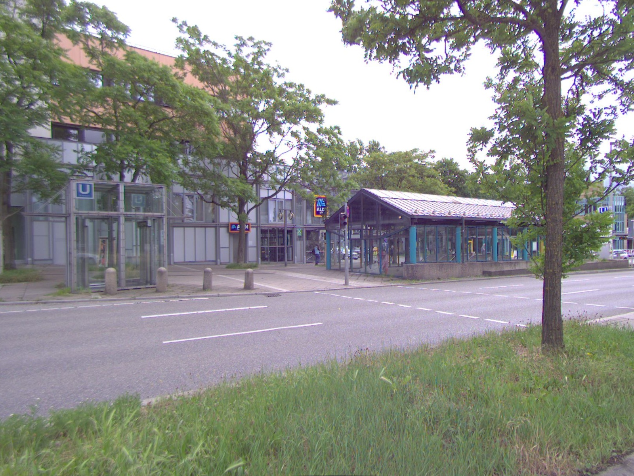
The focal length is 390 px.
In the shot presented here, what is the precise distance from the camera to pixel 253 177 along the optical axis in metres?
25.9

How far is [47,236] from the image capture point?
79.7 ft

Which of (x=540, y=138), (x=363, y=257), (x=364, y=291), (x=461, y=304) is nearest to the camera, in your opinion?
(x=540, y=138)

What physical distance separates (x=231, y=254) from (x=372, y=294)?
2063 cm

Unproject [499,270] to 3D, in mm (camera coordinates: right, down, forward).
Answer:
(10258, 1749, 21406)

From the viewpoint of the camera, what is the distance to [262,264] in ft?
85.7

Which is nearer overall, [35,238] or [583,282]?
[583,282]

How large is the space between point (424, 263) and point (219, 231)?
55.8ft

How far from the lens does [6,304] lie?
10.8 metres

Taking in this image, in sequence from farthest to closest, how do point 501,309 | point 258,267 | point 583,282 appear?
point 258,267 > point 583,282 > point 501,309

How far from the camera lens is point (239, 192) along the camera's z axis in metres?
23.5

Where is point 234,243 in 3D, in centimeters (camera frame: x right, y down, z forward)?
(-651, 41, 3141)

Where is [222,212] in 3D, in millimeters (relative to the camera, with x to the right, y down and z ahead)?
(-7194, -1832, 30265)

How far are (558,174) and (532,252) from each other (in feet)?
2.98

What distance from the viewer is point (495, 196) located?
4.72 m

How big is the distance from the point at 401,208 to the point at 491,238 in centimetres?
733

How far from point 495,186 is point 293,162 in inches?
761

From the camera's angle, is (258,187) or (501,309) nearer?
(501,309)

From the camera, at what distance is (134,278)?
635 inches

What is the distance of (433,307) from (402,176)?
23.8 meters

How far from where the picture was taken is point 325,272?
20.3 metres

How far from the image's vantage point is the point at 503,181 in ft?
17.3
